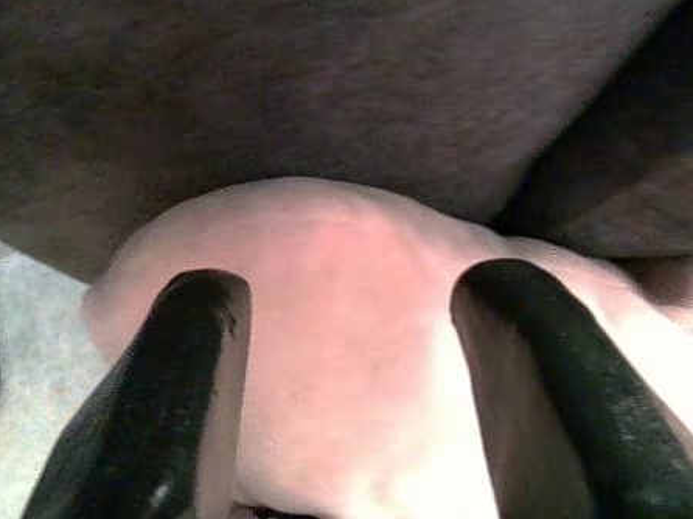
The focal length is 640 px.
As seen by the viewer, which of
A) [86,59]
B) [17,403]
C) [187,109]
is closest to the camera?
[86,59]

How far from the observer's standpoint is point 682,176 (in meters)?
0.176

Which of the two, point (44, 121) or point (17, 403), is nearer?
point (44, 121)

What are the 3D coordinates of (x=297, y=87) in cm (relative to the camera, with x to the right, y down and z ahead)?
(-1.1, -4.0, 14.3)

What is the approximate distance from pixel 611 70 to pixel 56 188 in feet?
0.505

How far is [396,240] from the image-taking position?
0.186m

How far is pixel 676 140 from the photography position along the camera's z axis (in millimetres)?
173

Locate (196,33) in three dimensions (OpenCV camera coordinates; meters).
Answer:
(-0.028, -0.043, 0.117)

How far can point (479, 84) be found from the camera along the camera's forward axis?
0.160 meters

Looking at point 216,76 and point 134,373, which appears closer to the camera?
point 134,373

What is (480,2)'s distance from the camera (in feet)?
0.419

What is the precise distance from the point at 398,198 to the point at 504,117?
0.136ft

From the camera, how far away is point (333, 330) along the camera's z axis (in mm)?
178

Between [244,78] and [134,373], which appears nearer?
[134,373]

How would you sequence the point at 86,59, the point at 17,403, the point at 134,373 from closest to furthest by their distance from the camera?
1. the point at 134,373
2. the point at 86,59
3. the point at 17,403

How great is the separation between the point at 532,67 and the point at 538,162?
0.075 m

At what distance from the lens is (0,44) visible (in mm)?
110

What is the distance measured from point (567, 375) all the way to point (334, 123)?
0.353 ft

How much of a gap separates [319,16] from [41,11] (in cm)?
5.0

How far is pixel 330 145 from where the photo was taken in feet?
0.559

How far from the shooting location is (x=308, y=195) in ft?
0.601

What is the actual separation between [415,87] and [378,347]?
0.072 meters

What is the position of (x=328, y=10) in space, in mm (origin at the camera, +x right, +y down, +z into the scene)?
(-3, -47, 118)
